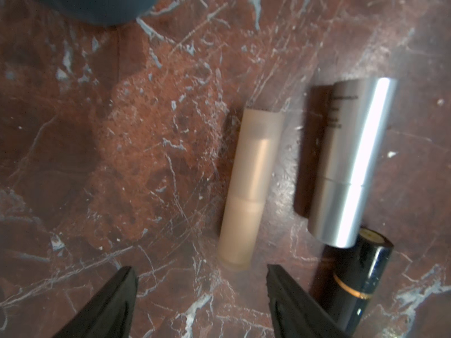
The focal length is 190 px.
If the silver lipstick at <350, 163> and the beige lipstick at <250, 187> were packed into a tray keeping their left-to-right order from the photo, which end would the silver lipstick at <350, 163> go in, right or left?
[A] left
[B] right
[B] right
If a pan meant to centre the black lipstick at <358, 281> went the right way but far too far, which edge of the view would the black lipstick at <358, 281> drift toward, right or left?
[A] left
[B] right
[A] left
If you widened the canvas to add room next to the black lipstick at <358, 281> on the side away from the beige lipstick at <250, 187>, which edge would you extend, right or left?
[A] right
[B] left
[A] right
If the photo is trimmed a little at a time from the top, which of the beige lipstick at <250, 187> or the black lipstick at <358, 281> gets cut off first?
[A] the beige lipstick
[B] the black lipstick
[A] the beige lipstick
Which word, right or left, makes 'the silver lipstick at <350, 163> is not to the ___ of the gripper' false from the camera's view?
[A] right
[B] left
[A] right
